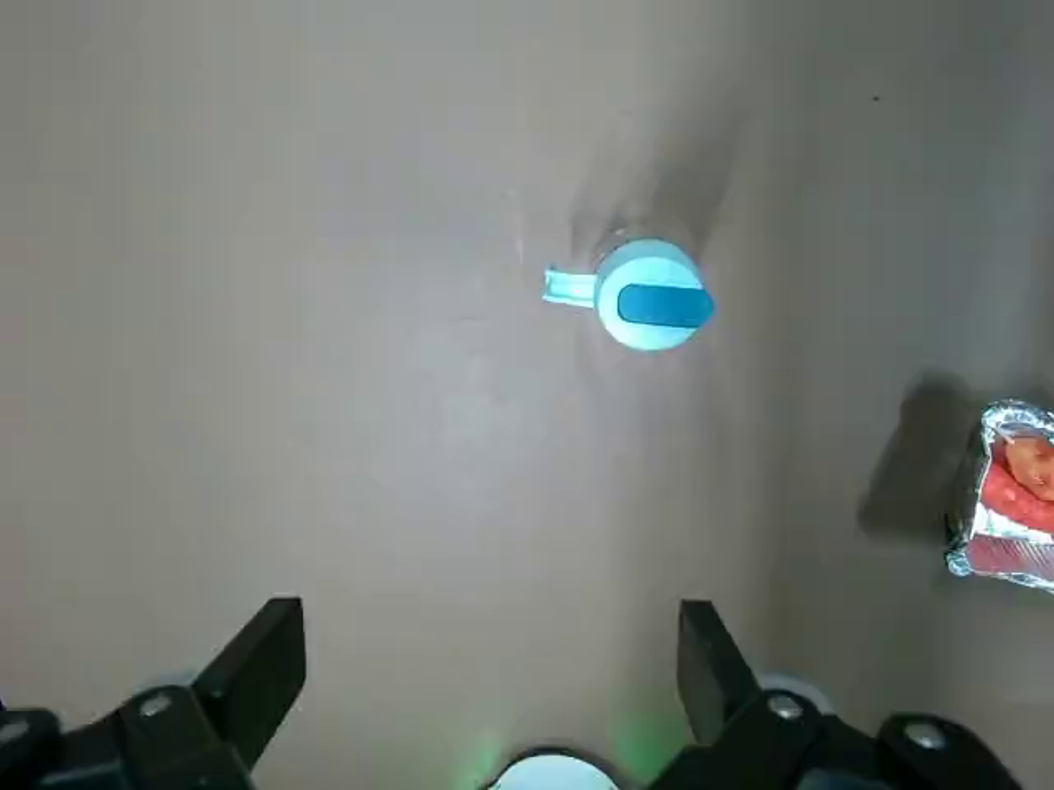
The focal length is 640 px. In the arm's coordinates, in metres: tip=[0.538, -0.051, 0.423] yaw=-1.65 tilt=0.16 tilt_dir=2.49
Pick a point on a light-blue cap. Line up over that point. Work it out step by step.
Light-blue cap: at (654, 297)
Going straight down, the gripper lands at: (570, 337)
Error right in the image ≈ 0.055 m
Error up in the image ≈ 0.056 m
Image right, in the arm's axes = (cos(yaw), sin(yaw)) = (cos(-1.65), sin(-1.65)) = (-0.079, -0.997)
Image up, in the arm's axes = (-sin(yaw), cos(yaw)) = (0.997, -0.079)
Move = error right × image right + error up × image up = 0.055 × (-0.079, -0.997) + 0.056 × (0.997, -0.079) = (0.051, -0.059) m
Goal = tip + move = (0.538, -0.051) + (0.051, -0.059) = (0.589, -0.110) m
Distance to move = √(0.051² + (-0.059)²) = 0.078 m
Lined up to begin with (within 0.02 m)? 0.078 ≥ 0.02, so no
